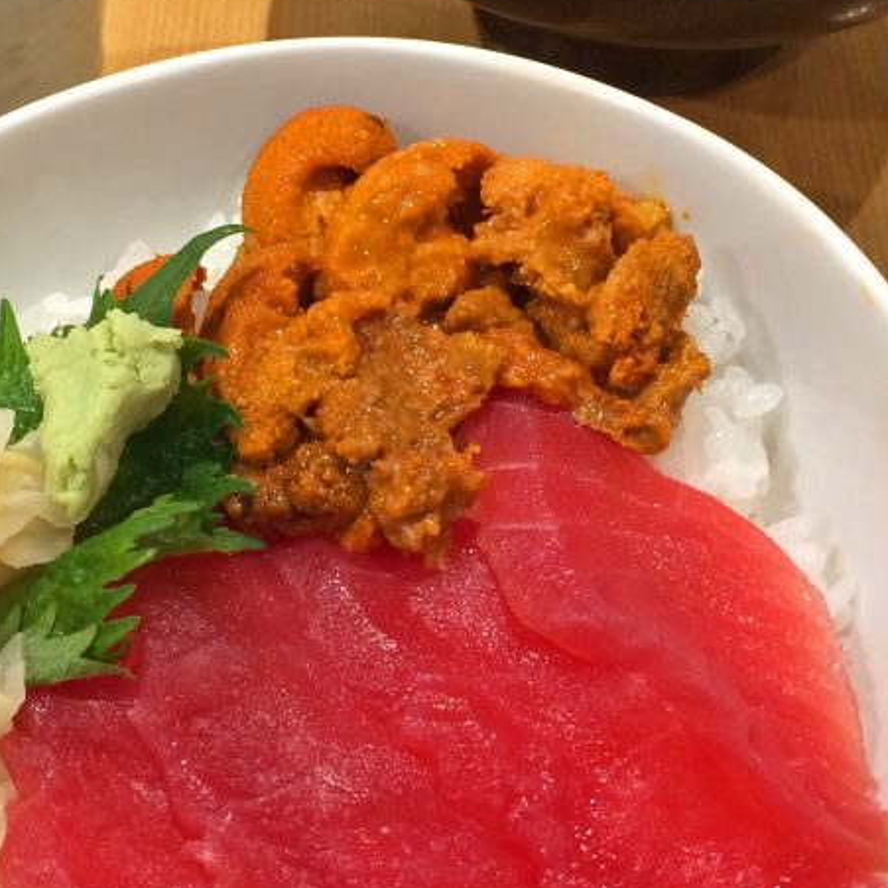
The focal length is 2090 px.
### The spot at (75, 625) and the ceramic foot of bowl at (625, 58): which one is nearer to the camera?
The spot at (75, 625) sits closer.

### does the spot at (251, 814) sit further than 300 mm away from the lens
no

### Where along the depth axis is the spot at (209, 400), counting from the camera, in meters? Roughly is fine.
Estimated at 0.27 m.

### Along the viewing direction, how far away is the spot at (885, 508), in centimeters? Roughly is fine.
Its depth is about 27 cm.

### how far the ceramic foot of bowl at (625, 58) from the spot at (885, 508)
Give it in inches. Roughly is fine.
Around 4 in, point to point.

